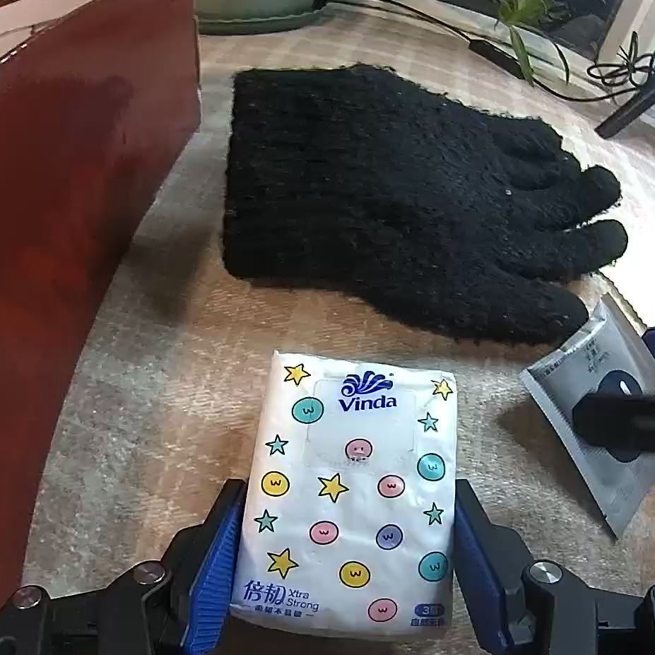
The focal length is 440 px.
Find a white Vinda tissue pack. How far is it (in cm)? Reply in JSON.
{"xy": [352, 493], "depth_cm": 10.3}
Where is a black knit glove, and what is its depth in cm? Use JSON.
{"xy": [398, 196], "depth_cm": 14.1}
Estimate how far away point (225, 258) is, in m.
0.139
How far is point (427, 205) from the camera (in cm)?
14.5
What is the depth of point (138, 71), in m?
0.122
